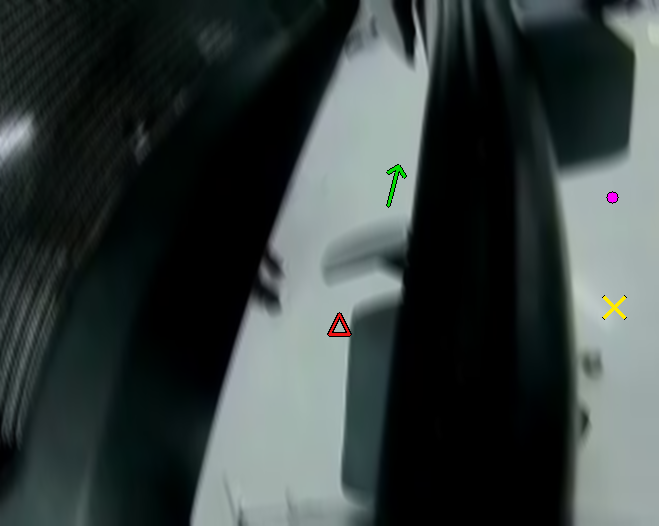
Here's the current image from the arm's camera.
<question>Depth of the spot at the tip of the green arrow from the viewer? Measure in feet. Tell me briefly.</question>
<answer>6 feet, roughly.</answer>
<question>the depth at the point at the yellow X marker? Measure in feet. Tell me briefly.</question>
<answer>Around 2 feet.</answer>
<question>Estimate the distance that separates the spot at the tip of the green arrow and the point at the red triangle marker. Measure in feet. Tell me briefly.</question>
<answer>roughly 3 feet</answer>
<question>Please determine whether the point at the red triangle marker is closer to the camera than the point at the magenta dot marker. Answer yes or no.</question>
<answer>no</answer>
